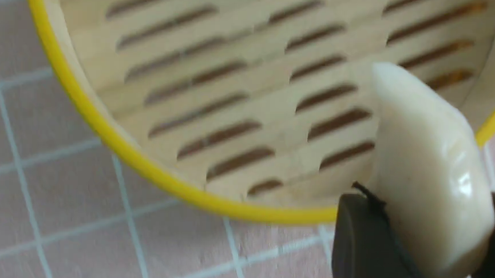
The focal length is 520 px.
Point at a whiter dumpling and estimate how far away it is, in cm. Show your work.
Position in the image: (429, 175)
Endpoints: (380, 197), (475, 141)
Apparent span = sqrt((475 - 380)^2 + (197 - 141)^2) = 110 px
Real span ≈ 2.2 cm
Depth = focal length * real span / apparent span = 520 * 2.2 / 110 = 10.4 cm
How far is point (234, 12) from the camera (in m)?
0.238
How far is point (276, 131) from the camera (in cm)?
24.1
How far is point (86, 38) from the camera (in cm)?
23.4
